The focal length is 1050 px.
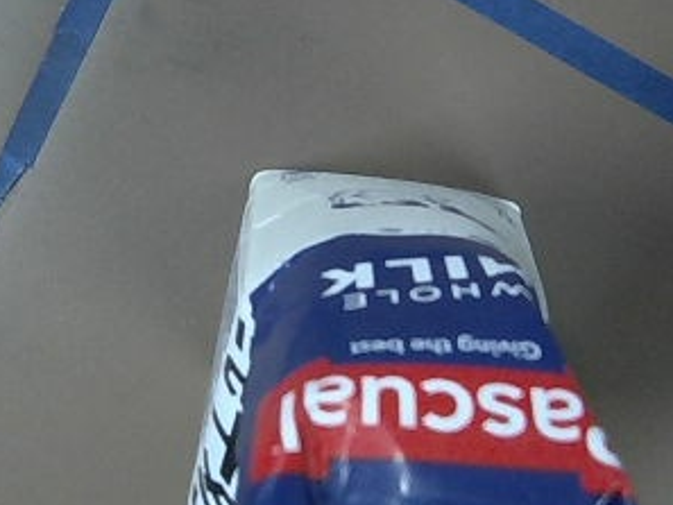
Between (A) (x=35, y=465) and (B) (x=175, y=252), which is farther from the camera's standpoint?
(A) (x=35, y=465)

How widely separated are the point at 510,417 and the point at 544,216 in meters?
0.164

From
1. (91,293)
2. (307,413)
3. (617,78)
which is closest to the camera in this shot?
(307,413)

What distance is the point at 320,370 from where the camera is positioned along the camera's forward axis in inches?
5.83

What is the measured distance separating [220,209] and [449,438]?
17.2 centimetres

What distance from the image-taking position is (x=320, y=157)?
295 mm

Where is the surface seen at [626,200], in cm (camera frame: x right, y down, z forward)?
(8.0, -1.4, 29.8)

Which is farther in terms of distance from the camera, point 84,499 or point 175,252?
point 84,499

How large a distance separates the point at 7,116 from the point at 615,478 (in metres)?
0.213

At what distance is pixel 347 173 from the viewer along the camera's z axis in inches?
11.66

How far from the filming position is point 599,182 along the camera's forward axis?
296 millimetres

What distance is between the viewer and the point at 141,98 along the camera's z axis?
291 mm

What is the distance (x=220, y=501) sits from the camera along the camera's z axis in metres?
0.198

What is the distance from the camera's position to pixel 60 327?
312 millimetres

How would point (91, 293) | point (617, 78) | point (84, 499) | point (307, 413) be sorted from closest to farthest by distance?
point (307, 413)
point (617, 78)
point (91, 293)
point (84, 499)

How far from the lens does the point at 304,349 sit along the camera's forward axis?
15.5 centimetres

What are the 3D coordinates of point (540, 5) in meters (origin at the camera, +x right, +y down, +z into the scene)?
(0.053, -0.065, 0.282)

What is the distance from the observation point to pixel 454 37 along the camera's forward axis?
0.285 m

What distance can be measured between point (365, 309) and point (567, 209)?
0.494ft

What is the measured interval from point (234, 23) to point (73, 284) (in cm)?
9.1

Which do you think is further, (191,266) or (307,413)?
(191,266)

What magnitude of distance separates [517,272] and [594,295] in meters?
0.139

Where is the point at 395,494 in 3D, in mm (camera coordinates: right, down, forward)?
(8, 31, 135)
